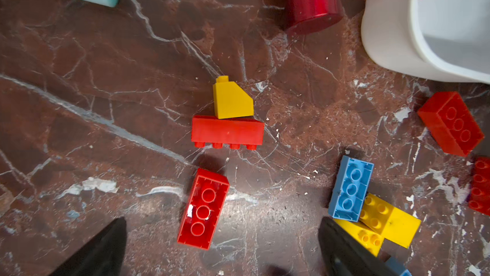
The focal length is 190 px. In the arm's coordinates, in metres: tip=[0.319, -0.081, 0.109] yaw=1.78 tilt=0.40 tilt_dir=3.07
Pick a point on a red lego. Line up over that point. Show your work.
Red lego: pixel (210, 186)
Spot straight below the gripper: (207, 163)
Offset right in the picture ≈ 0.002 m
Offset up in the picture ≈ -0.016 m
Picture right, in the arm's axes = (cos(yaw), sin(yaw)) = (cos(1.78), sin(1.78)) = (-0.208, 0.978)
Picture up, in the arm's axes = (-sin(yaw), cos(yaw)) = (-0.978, -0.208)
Move = offset right · picture right + offset up · picture up = 0.002 · (-0.208, 0.978) + (-0.016) · (-0.978, -0.208) = (0.015, 0.005) m
Target = tip + move = (0.319, -0.081) + (0.015, 0.005) = (0.334, -0.076) m
Distance to move = √(0.015² + 0.005²) = 0.016 m
Already lined up (within 0.02 m)? 0.016 < 0.02, so yes
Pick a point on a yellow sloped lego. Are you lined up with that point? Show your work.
Yellow sloped lego: pixel (391, 222)
Spot straight below the gripper: (207, 163)
Offset right in the picture ≈ 0.187 m
Offset up in the picture ≈ -0.059 m
Picture right, in the arm's axes = (cos(yaw), sin(yaw)) = (cos(1.78), sin(1.78)) = (-0.208, 0.978)
Picture up, in the arm's axes = (-sin(yaw), cos(yaw)) = (-0.978, -0.208)
Move = offset right · picture right + offset up · picture up = 0.187 · (-0.208, 0.978) + (-0.059) · (-0.978, -0.208) = (0.019, 0.195) m
Target = tip + move = (0.319, -0.081) + (0.019, 0.195) = (0.338, 0.114) m
Distance to move = √(0.019² + 0.195²) = 0.196 m
Lined up (within 0.02 m)? 0.196 ≥ 0.02, so no
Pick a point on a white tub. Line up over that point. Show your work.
White tub: pixel (431, 37)
Spot straight below the gripper: (207, 163)
Offset right in the picture ≈ 0.250 m
Offset up in the picture ≈ 0.124 m
Picture right, in the arm's axes = (cos(yaw), sin(yaw)) = (cos(1.78), sin(1.78)) = (-0.208, 0.978)
Picture up, in the arm's axes = (-sin(yaw), cos(yaw)) = (-0.978, -0.208)
Move = offset right · picture right + offset up · picture up = 0.250 · (-0.208, 0.978) + 0.124 · (-0.978, -0.208) = (-0.173, 0.219) m
Target = tip + move = (0.319, -0.081) + (-0.173, 0.219) = (0.146, 0.138) m
Distance to move = √((-0.173)² + 0.219²) = 0.279 m
Already lined up (within 0.02 m)? 0.279 ≥ 0.02, so no
